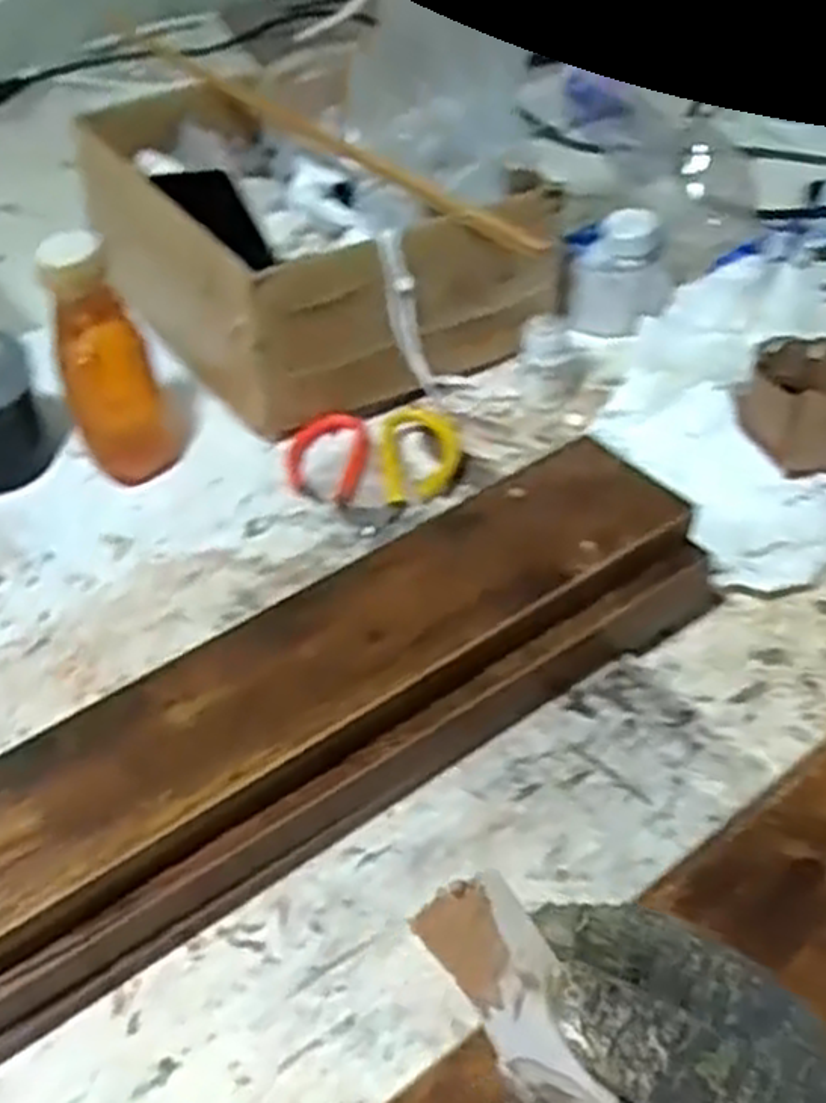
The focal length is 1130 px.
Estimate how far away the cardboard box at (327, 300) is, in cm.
85.0
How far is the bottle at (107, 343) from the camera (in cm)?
70.6
